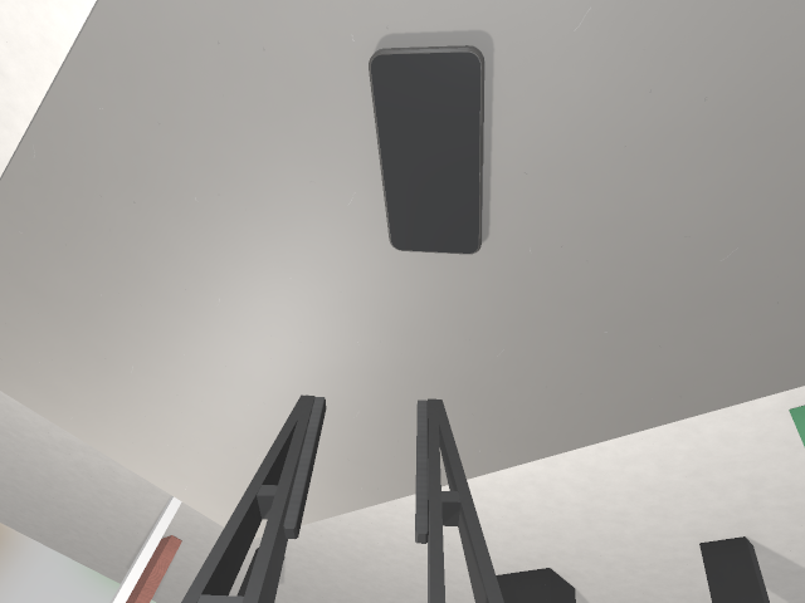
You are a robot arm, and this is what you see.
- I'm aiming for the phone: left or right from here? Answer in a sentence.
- To center on the phone, the arm must translate right.
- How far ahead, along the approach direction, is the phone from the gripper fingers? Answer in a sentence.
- The forward distance from the fingertips along the gripper's axis to the phone is 27.6cm.
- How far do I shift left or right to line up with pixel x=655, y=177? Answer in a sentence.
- The TCP must translate sideways to align with pixel x=655, y=177, by 17.1cm right.
